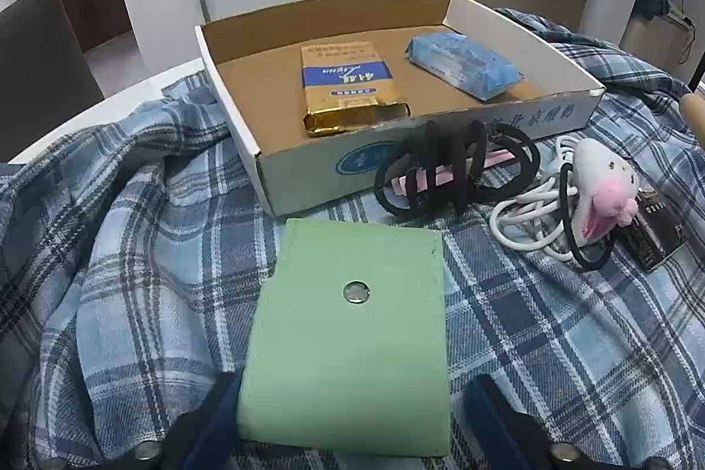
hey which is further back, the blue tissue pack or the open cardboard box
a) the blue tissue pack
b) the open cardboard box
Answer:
a) the blue tissue pack
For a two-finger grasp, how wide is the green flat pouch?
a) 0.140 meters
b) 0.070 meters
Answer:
b) 0.070 meters
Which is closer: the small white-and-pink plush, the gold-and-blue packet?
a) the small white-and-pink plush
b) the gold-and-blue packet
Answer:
a) the small white-and-pink plush
